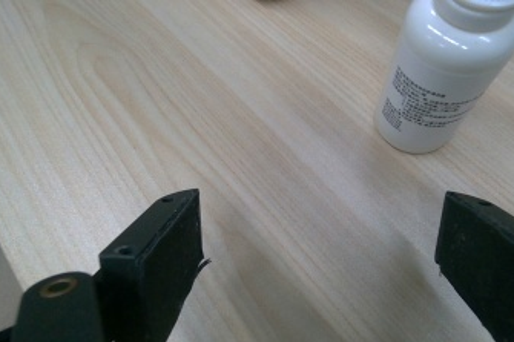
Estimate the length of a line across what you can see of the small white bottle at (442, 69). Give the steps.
Real size ≈ 2.7 cm
Edge pixels: (397, 55), (489, 84)
Size in the image = sqrt((489 - 397)^2 + (84 - 55)^2) = 96 px
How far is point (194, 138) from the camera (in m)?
0.14
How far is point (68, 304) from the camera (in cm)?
5.4
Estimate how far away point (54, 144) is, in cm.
13.8
